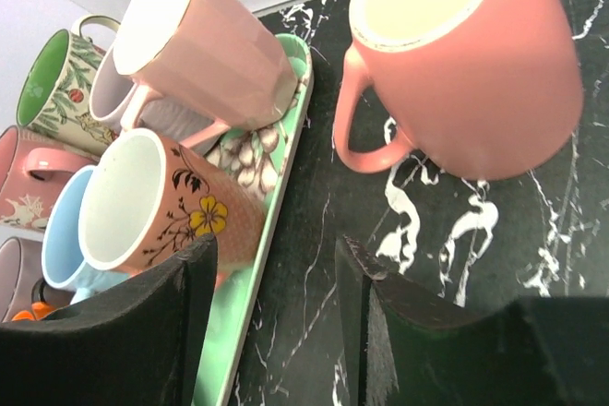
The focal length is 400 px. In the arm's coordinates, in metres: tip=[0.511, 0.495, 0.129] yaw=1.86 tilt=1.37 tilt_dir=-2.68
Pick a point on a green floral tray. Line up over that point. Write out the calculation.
Green floral tray: pixel (252, 154)
Going straight down, the gripper lands at: (396, 286)
Error right in the image ~ -0.104 m
Error up in the image ~ 0.120 m
Image right, in the arm's axes = (cos(yaw), sin(yaw)) = (cos(1.86), sin(1.86)) = (-0.285, 0.958)
Image up, in the arm's axes = (-sin(yaw), cos(yaw)) = (-0.958, -0.285)
Move = error right * image right + error up * image up = -0.104 * (-0.285, 0.958) + 0.120 * (-0.958, -0.285) = (-0.085, -0.134) m
New position = tip + move = (0.511, 0.495) + (-0.085, -0.134) = (0.426, 0.361) m
Distance to move = sqrt((-0.085)**2 + (-0.134)**2) = 0.159 m
Lined up to begin with (within 0.02 m)? 0.159 >= 0.02, so no
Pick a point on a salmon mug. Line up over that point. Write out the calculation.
Salmon mug: pixel (461, 53)
Going straight down, the gripper lands at: (396, 286)
Error right in the image ~ 0.076 m
Error up in the image ~ 0.053 m
Image right, in the arm's axes = (cos(yaw), sin(yaw)) = (cos(1.86), sin(1.86)) = (-0.285, 0.958)
Image up, in the arm's axes = (-sin(yaw), cos(yaw)) = (-0.958, -0.285)
Move = error right * image right + error up * image up = 0.076 * (-0.285, 0.958) + 0.053 * (-0.958, -0.285) = (-0.072, 0.058) m
New position = tip + move = (0.511, 0.495) + (-0.072, 0.058) = (0.439, 0.553) m
Distance to move = sqrt((-0.072)**2 + 0.058**2) = 0.092 m
Lined up to begin with (within 0.02 m)? 0.092 >= 0.02, so no
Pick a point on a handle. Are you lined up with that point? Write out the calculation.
Handle: pixel (374, 161)
Going straight down, the gripper lands at: (396, 286)
Error right in the image ~ 0.006 m, after correcting for the viewing angle (in raw pixels, the point is left of the landing spot)
Error up in the image ~ 0.067 m
Image right, in the arm's axes = (cos(yaw), sin(yaw)) = (cos(1.86), sin(1.86)) = (-0.285, 0.958)
Image up, in the arm's axes = (-sin(yaw), cos(yaw)) = (-0.958, -0.285)
Move = error right * image right + error up * image up = 0.006 * (-0.285, 0.958) + 0.067 * (-0.958, -0.285) = (-0.066, -0.013) m
New position = tip + move = (0.511, 0.495) + (-0.066, -0.013) = (0.445, 0.482) m
Distance to move = sqrt((-0.066)**2 + (-0.013)**2) = 0.067 m
Lined up (within 0.02 m)? 0.067 >= 0.02, so no
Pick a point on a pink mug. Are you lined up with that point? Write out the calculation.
Pink mug: pixel (31, 164)
Going straight down, the gripper lands at: (396, 286)
Error right in the image ~ -0.229 m
Error up in the image ~ 0.107 m
Image right, in the arm's axes = (cos(yaw), sin(yaw)) = (cos(1.86), sin(1.86)) = (-0.285, 0.958)
Image up, in the arm's axes = (-sin(yaw), cos(yaw)) = (-0.958, -0.285)
Move = error right * image right + error up * image up = -0.229 * (-0.285, 0.958) + 0.107 * (-0.958, -0.285) = (-0.037, -0.250) m
New position = tip + move = (0.511, 0.495) + (-0.037, -0.250) = (0.474, 0.245) m
Distance to move = sqrt((-0.037)**2 + (-0.250)**2) = 0.253 m
Lined up (within 0.02 m)? 0.253 >= 0.02, so no
